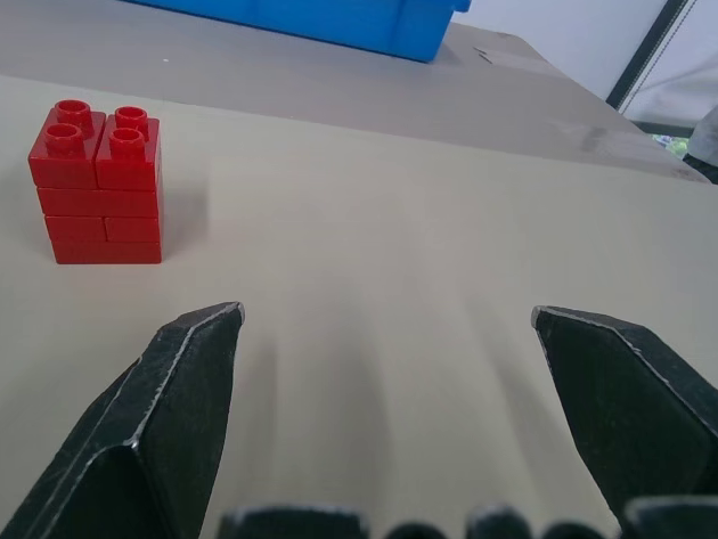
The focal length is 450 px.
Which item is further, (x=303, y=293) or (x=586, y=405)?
(x=303, y=293)

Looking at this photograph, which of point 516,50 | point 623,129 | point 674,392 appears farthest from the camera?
point 516,50

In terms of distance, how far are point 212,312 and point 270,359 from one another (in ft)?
0.148

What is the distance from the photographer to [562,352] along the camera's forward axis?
93mm

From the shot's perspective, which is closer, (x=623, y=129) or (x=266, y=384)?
(x=266, y=384)

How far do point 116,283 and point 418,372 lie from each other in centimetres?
9.8

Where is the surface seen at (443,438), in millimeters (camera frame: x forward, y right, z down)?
(124, 23, 46)

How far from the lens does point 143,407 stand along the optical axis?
61 mm

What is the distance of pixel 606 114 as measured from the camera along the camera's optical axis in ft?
1.449

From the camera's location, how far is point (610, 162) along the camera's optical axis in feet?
1.110

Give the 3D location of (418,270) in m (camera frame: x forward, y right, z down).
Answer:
(0.178, 0.023, 0.000)

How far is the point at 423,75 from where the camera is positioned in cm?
38.5

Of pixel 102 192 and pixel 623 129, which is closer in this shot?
pixel 102 192

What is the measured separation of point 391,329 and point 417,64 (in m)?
0.329

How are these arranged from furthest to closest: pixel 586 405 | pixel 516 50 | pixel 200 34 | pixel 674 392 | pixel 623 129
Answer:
pixel 516 50, pixel 623 129, pixel 200 34, pixel 586 405, pixel 674 392

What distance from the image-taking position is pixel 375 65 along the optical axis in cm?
37.2

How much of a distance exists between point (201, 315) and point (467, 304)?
10.9cm

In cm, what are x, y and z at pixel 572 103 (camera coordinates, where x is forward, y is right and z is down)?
(44.4, 20.9, -16.3)

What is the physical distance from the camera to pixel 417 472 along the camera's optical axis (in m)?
0.115

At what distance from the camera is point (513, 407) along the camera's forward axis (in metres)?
0.137

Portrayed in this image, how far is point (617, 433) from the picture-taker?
7.5 cm

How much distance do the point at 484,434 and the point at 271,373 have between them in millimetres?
62

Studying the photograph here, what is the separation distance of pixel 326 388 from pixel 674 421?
0.276ft
